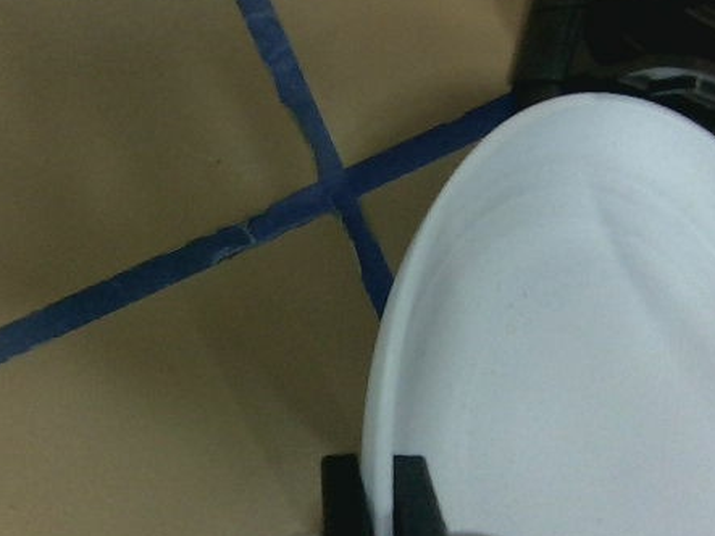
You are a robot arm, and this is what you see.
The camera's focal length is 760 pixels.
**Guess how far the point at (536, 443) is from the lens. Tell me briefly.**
Roughly 7.9 inches.

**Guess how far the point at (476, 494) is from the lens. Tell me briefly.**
Roughly 7.5 inches.

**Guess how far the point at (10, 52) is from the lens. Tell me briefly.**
Roughly 8.2 inches.

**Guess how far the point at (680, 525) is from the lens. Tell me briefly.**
Roughly 8.8 inches.

